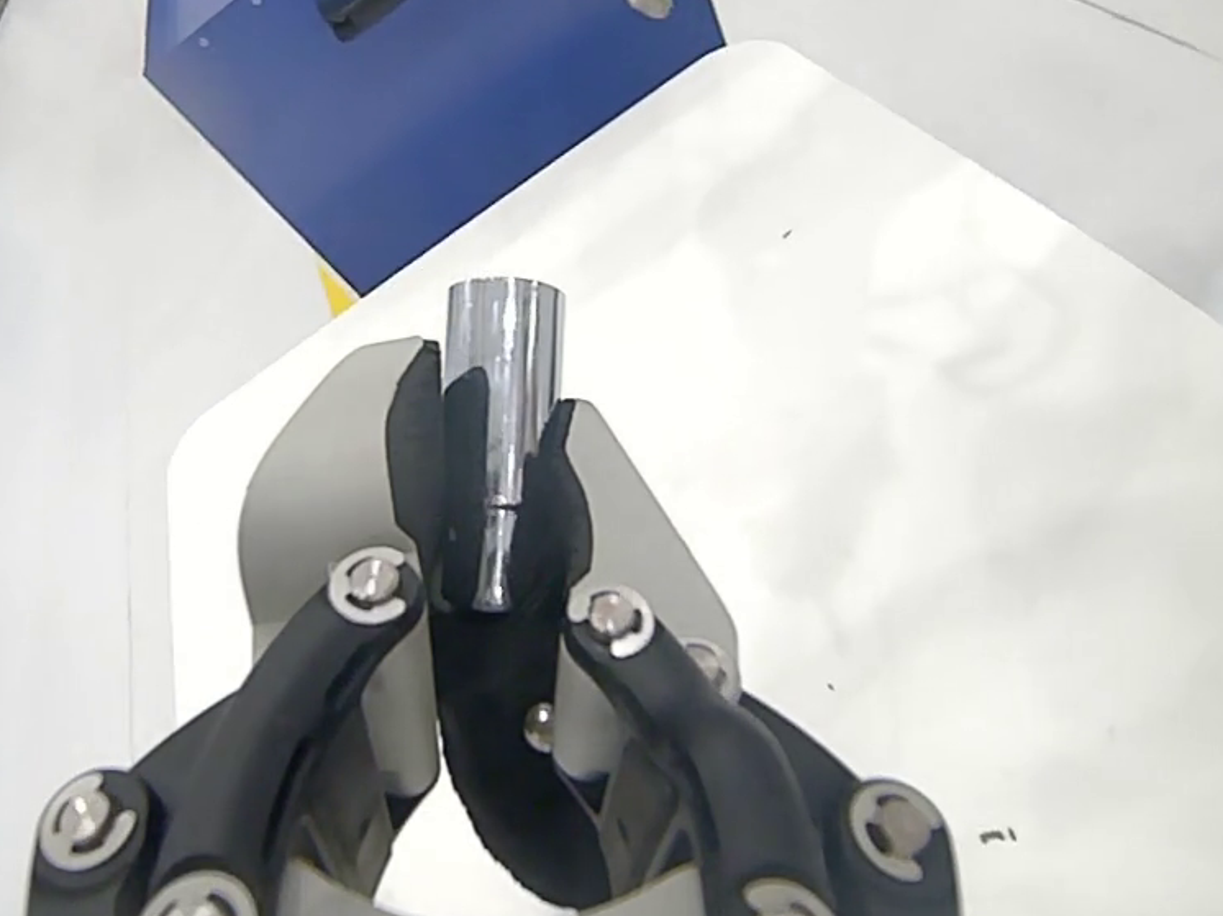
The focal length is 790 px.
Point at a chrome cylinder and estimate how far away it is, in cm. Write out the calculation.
Position in the image: (500, 321)
Edge pixels: (491, 610), (506, 277)
Size in the image = √((506 − 491)² + (610 − 277)²) = 333 px
Real size ≈ 4.9 cm
Distance = focal length × real size / size in the image = 790 × 4.9 / 333 = 11.6 cm
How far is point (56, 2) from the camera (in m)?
4.834
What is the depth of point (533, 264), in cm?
57.2
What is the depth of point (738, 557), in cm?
38.6
